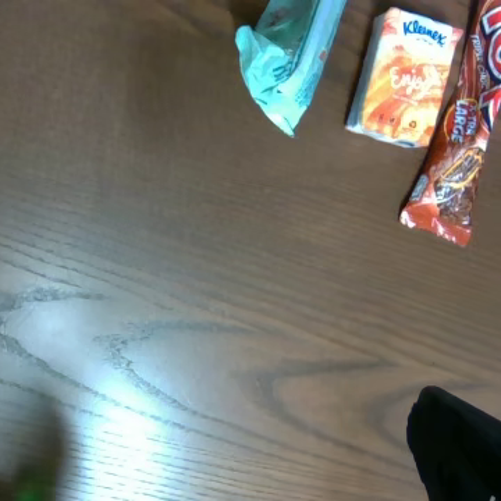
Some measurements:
finger-to-orange-and-white packet located at (394, 112) gap ... 26 cm
end effector centering move for the pale green packet located at (283, 48) ... 5 cm to the right, 6 cm up
forward distance from fingertips along the tool axis to the pale green packet located at (283, 48) ... 22 cm
